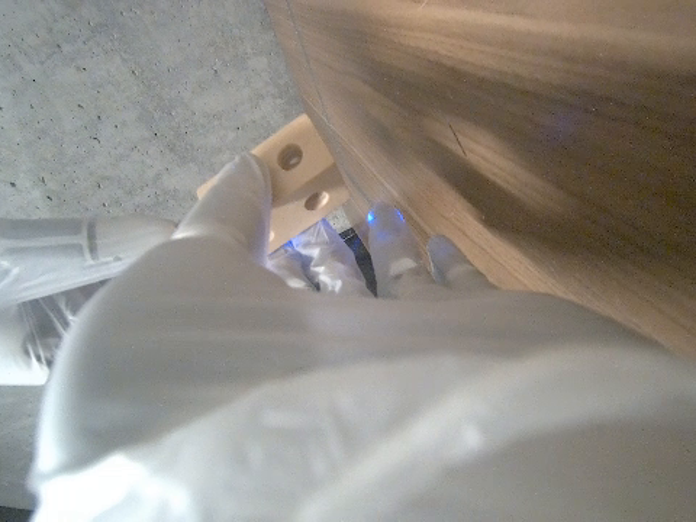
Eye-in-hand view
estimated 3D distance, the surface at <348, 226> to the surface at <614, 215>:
32.2 inches
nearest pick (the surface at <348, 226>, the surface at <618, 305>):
the surface at <618, 305>
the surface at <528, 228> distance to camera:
6.7 inches
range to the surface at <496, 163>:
6.8 inches
